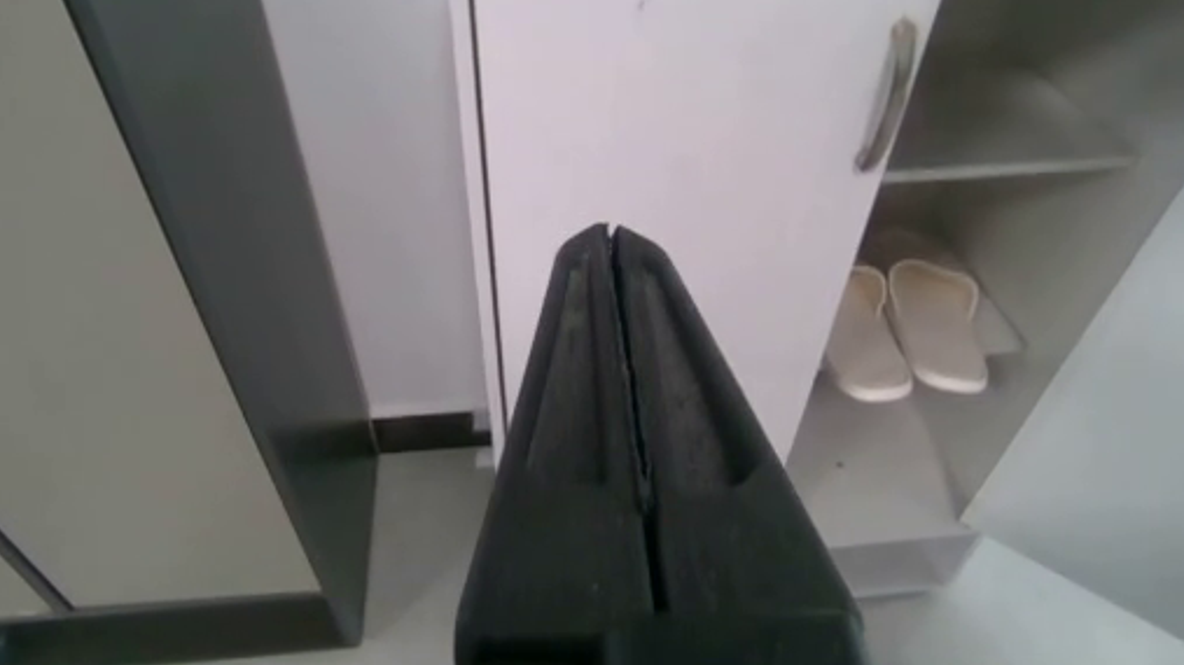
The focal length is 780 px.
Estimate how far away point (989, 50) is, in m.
0.69
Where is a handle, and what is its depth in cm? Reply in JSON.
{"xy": [902, 33], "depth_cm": 39.1}
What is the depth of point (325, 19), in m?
0.63
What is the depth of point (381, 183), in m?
0.74
